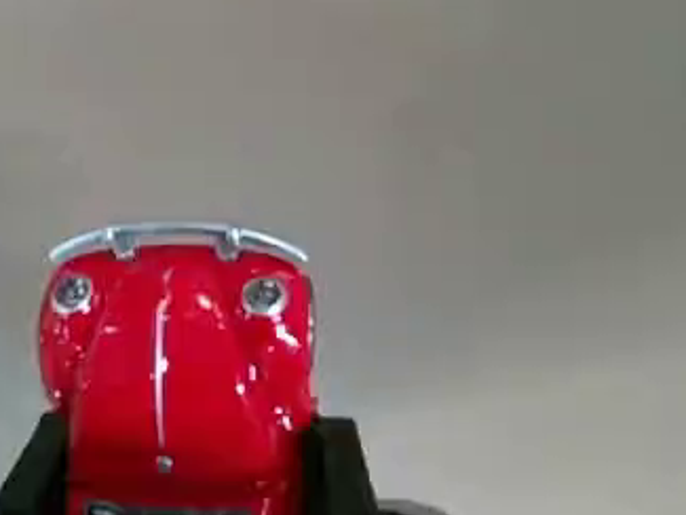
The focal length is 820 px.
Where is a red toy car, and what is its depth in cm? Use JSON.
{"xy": [174, 323], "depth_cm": 13.0}
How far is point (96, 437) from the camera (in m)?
0.128
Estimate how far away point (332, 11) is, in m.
0.228
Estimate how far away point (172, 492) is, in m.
0.127
